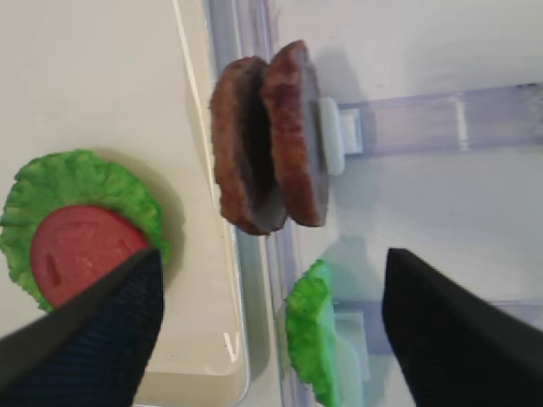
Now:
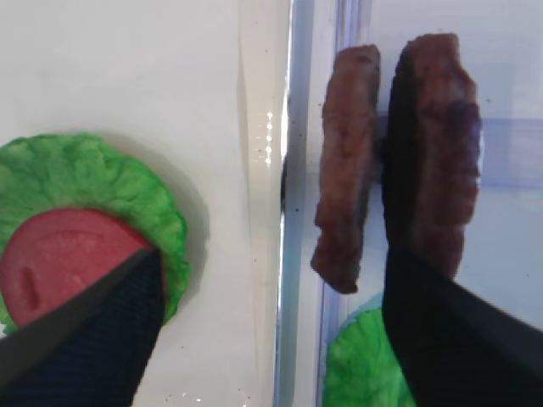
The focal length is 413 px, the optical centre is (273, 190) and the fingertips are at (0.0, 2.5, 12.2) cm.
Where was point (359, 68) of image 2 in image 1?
[231, 72]
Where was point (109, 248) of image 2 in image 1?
[104, 233]
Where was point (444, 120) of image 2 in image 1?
[274, 98]
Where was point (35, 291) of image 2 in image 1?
[56, 272]
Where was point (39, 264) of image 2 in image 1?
[57, 250]
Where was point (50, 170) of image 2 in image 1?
[58, 179]
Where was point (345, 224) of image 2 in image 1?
[230, 179]
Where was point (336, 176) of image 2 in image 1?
[218, 145]
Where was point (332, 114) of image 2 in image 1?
[213, 104]
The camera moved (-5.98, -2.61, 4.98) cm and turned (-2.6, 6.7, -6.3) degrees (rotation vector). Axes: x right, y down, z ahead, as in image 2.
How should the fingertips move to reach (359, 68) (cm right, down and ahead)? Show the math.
Same point in image 1: (231, 72)
Lens distortion: small
With the camera's turn undone = (231, 72) rotated by (2.6, -6.7, 6.3) degrees = (195, 42)
Parallax in x = 195 - 359 = -164 px
Pixels from centre = 195 - 273 = -78 px
Depth = (focal length * move right - pixels from centre * move ahead) / parallax = (413 * (-5.98) - (-78) * 4.98) / (-164) = (-2469.74 - (-388.44)) / (-164) = -2081.3 / (-164) = 12.7 cm
Right of the camera = (x - centre x) * depth / focal length = (359 - 273) * 12.7 / 413 = 2.6 cm
Down from the camera = (y - centre y) * depth / focal length = (68 - 190) * 12.7 / 413 = -3.8 cm
From the fingertips = (right, down, depth) - fingertips = (2.6, -3.8, 12.7) - (0.0, 2.5, 12.2) = (2.6, -6.3, 0.5) cm
Between the fingers? no
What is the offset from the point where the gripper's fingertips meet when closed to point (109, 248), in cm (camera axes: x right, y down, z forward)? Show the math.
Same point in image 1: (104, 233)
Lens distortion: small
With the camera's turn undone = (104, 233) rotated by (2.6, -6.7, 6.3) degrees = (42, 194)
Parallax in x = 42 - 109 = -67 px
Pixels from centre = 42 - 273 = -231 px
Depth = (focal length * move right - pixels from centre * move ahead) / parallax = (413 * (-5.98) - (-231) * 4.98) / (-67) = (-2469.74 - (-1150.38)) / (-67) = -1319.36 / (-67) = 19.7 cm
Right of the camera = (x - centre x) * depth / focal length = (109 - 273) * 19.7 / 413 = -7.8 cm
Down from the camera = (y - centre y) * depth / focal length = (248 - 190) * 19.7 / 413 = 2.8 cm
From the fingertips = (right, down, depth) - fingertips = (-7.8, 2.8, 19.7) - (0.0, 2.5, 12.2) = (-7.8, 0.3, 7.5) cm
Between the fingers? no
